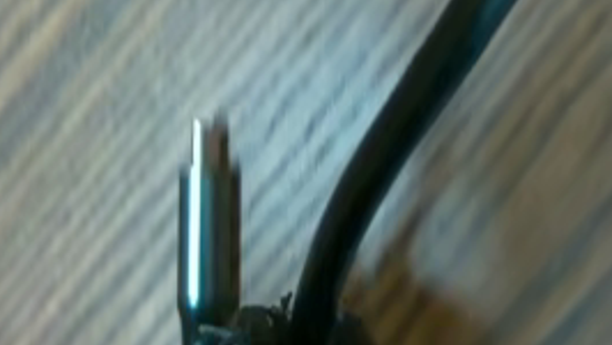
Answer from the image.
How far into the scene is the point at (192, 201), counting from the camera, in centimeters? 12.8 centimeters
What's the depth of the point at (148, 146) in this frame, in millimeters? 133 millimeters
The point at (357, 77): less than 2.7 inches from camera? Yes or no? No
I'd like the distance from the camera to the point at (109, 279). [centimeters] 13.5 centimeters
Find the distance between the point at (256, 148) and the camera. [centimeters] 12.8 centimeters
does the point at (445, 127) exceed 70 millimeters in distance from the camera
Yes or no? Yes
